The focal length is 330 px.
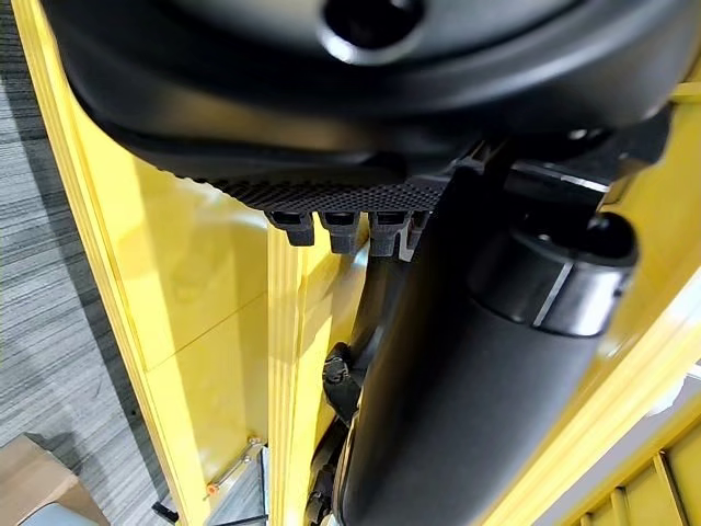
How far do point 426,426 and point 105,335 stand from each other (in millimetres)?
1003

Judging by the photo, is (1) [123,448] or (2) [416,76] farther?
(1) [123,448]

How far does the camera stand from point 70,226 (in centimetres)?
67.0

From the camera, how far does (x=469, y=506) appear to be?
0.227ft

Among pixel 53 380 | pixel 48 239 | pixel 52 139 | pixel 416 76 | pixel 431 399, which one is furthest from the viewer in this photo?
pixel 53 380

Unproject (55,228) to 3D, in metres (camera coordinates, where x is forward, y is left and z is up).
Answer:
(0.644, 0.608, 0.094)

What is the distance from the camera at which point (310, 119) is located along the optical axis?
1.61 inches

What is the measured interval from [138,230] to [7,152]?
0.730 ft

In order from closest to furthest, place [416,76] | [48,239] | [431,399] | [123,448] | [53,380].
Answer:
[416,76] → [431,399] → [48,239] → [53,380] → [123,448]

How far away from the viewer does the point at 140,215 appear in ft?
1.97

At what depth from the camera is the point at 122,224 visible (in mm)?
576

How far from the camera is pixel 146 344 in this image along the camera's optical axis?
71.4cm

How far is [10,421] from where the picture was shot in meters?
0.68

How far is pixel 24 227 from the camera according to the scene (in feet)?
1.96

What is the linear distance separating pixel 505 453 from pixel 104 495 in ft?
4.49

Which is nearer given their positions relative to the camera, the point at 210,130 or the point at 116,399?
the point at 210,130

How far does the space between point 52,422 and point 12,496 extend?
185mm

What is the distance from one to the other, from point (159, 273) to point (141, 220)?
4.72 inches

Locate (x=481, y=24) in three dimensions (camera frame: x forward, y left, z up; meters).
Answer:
(0.034, -0.012, 0.026)

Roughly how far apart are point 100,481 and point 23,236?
2.488 feet

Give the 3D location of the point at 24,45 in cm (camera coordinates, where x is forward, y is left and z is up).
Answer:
(39.8, 42.7, 28.8)

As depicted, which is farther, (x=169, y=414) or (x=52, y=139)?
(x=169, y=414)

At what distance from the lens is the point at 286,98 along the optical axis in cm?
3.9
